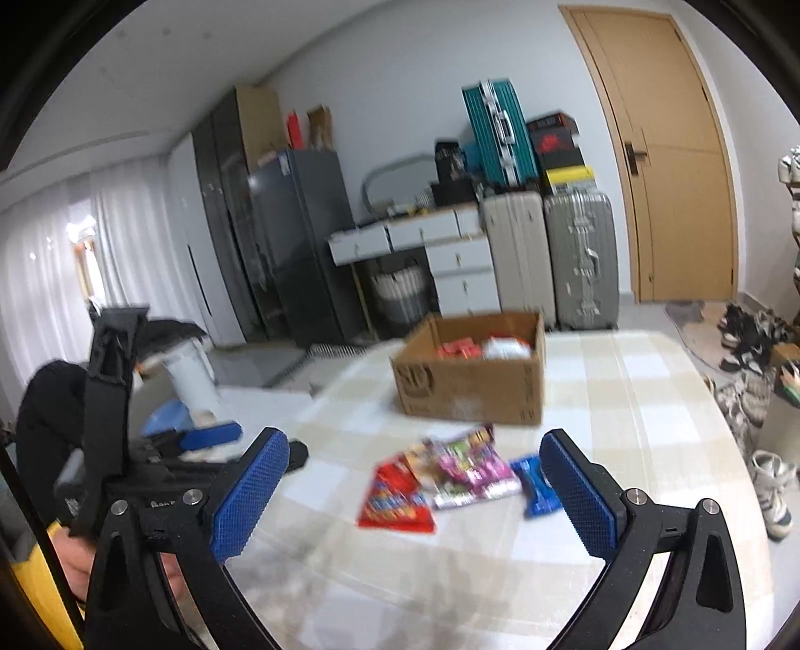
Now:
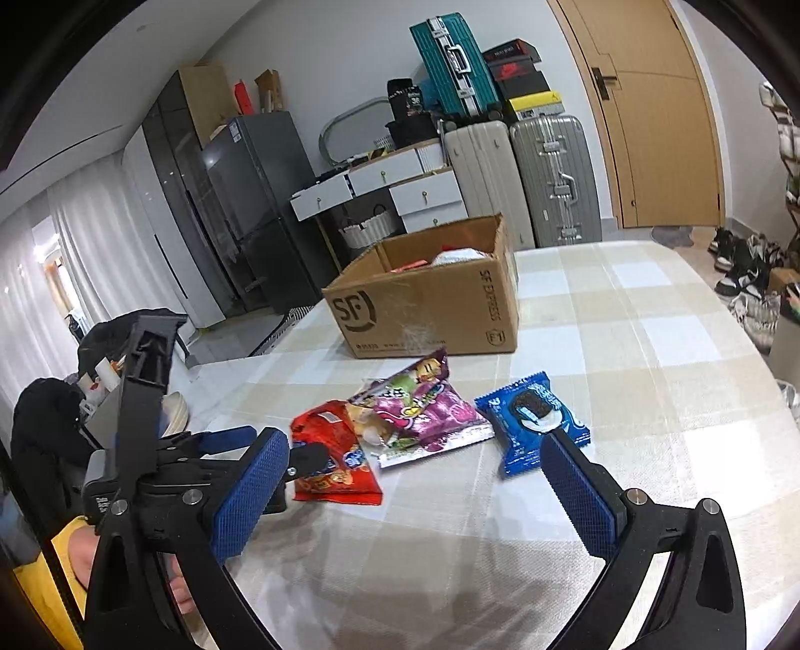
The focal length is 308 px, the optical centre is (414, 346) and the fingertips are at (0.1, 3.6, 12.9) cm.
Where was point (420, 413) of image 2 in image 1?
[471, 470]
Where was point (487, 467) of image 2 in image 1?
[516, 510]
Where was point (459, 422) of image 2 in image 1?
[500, 478]
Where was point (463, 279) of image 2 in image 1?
[510, 370]
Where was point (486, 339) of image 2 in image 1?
[519, 414]
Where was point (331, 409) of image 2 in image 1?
[401, 460]
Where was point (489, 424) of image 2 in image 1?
[519, 481]
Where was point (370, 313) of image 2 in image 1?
[429, 384]
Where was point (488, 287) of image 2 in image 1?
[528, 379]
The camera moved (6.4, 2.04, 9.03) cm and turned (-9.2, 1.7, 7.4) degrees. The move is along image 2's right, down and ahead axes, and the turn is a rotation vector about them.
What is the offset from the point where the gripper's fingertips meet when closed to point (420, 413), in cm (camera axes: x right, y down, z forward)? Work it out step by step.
In image 1: (471, 470)
Lens distortion: too large to triangulate
Depth by eye ≈ 24.9 cm
Right of the camera = (x - centre x) * depth / focal length = (420 - 414) * 24.9 / 308 = 0.5 cm
Down from the camera = (y - centre y) * depth / focal length = (413 - 346) * 24.9 / 308 = 5.4 cm
From the fingertips = (right, down, depth) - fingertips = (0.5, 5.4, 24.9) - (0.1, 3.6, 12.9) = (0.4, 1.8, 12.0) cm
Between the fingers? no
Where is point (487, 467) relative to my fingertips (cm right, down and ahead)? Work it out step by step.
In image 1: (516, 510)
Lens distortion: too large to triangulate
Depth by eye ≈ 23.2 cm
Right of the camera ≈ 6.0 cm
Down from the camera ≈ 9.8 cm
From the fingertips = (right, down, depth) - fingertips = (6.0, 9.8, 23.2) - (0.1, 3.6, 12.9) = (5.9, 6.2, 10.3) cm
Between the fingers? no
